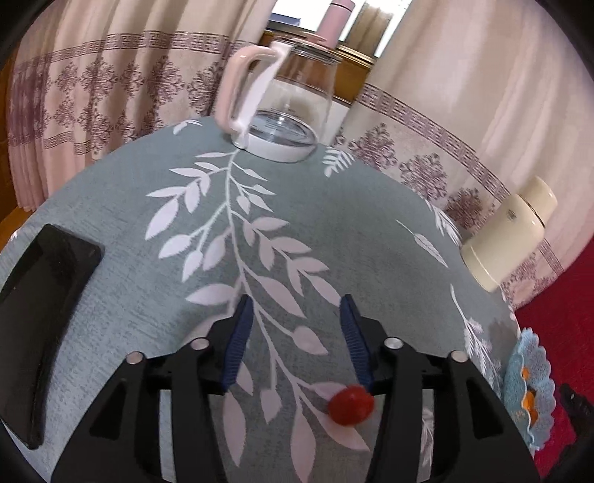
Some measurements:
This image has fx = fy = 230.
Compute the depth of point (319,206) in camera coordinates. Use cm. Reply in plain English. 27.9 cm, roughly.
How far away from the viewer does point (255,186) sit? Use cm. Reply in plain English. Estimated at 25.7 cm.
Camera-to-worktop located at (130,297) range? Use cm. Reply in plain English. The worktop located at (130,297) sits about 12.1 cm away.
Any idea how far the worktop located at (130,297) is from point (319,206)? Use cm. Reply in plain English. Just about 22.7 cm.
